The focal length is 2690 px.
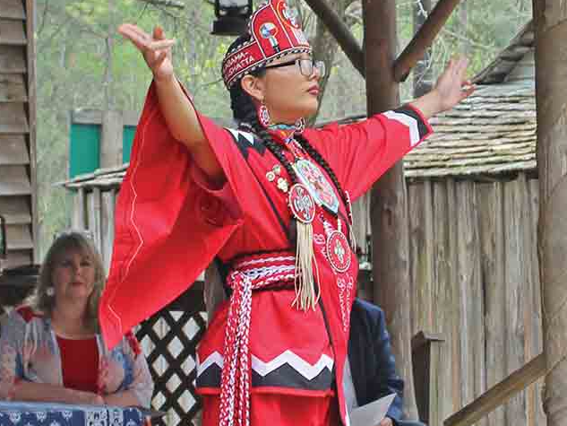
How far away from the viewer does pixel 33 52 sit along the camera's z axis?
14170 mm

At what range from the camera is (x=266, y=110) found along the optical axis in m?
7.13

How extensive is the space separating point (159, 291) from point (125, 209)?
30cm

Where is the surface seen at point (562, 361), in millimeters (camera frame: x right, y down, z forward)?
(748, 399, 7217)

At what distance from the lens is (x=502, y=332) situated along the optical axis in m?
15.7

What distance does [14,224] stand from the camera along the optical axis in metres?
13.9

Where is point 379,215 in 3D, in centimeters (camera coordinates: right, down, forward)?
(37, 1, 1050)

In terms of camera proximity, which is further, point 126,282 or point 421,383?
point 421,383

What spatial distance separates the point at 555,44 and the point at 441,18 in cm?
264

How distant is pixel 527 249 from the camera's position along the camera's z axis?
15373 mm

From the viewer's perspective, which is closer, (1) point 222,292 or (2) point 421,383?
(1) point 222,292

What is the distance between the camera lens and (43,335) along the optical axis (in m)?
9.22

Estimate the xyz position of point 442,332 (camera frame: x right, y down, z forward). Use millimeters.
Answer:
(962, 719, 16215)

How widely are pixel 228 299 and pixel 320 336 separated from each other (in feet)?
0.99

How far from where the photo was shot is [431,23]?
32.8 ft

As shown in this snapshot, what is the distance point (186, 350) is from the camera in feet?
37.2

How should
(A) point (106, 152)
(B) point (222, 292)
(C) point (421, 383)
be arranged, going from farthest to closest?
(A) point (106, 152)
(C) point (421, 383)
(B) point (222, 292)

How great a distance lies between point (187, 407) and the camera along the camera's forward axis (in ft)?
61.0

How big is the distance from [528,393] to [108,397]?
6.55 m

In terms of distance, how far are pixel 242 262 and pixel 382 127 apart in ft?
2.96

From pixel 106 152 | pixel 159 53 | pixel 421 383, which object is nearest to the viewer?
pixel 159 53

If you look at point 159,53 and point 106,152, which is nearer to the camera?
point 159,53

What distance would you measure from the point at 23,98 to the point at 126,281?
24.1 ft
